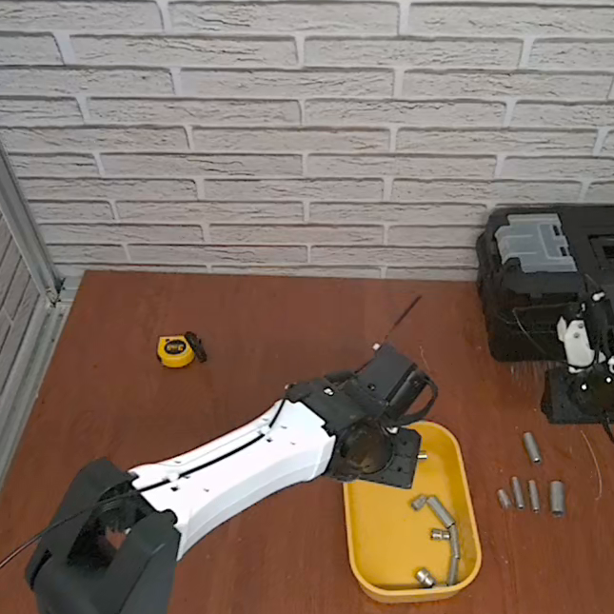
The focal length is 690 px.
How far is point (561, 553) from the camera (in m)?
0.93
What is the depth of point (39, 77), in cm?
96.9
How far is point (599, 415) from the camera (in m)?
0.78
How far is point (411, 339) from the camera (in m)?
1.17
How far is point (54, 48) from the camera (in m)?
0.94
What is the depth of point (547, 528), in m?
0.95
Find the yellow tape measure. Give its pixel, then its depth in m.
(176, 352), 1.103 m
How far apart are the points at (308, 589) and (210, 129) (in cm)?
67.9
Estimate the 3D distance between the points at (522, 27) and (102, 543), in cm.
81.5
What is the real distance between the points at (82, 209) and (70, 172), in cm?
7.7
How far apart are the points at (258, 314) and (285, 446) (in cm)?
63.5
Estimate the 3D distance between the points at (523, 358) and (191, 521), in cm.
75.1
